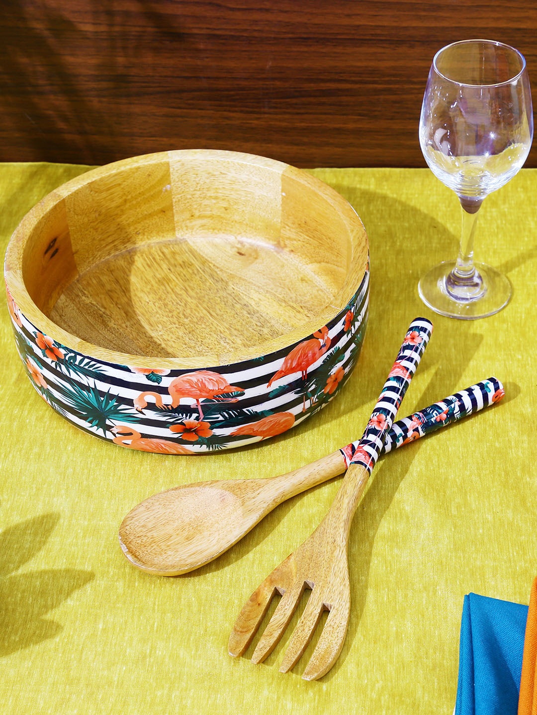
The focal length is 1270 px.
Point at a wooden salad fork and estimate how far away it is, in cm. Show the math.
Pixel: (325, 544)
Endpoints: (280, 670), (426, 321)
Span in the image = sqrt((426 - 280)^2 + (670 - 321)^2) = 378 px
True span ≈ 23.3 cm
Depth = focal length * true span / span in the image = 1270 * 23.3 / 378 = 78.3 cm
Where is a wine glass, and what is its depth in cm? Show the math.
Pixel: (474, 159)
Endpoints: (463, 318), (480, 39)
Span in the image = sqrt((480 - 463)^2 + (318 - 39)^2) = 280 px
True span ≈ 19.7 cm
Depth = focal length * true span / span in the image = 1270 * 19.7 / 280 = 89.4 cm
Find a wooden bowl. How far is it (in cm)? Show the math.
Pixel: (188, 299)
Endpoints: (11, 310), (366, 287)
Span in the image = sqrt((366 - 11)^2 + (310 - 287)^2) = 356 px
True span ≈ 26.4 cm
Depth = focal length * true span / span in the image = 1270 * 26.4 / 356 = 94.2 cm
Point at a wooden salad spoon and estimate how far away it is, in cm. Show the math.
Pixel: (247, 500)
Endpoints: (125, 555), (502, 389)
Span in the image = sqrt((502 - 125)^2 + (555 - 389)^2) = 412 px
True span ≈ 26.6 cm
Depth = focal length * true span / span in the image = 1270 * 26.6 / 412 = 82.0 cm
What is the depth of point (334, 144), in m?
1.143
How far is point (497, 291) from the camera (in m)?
0.994
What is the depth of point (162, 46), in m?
1.089
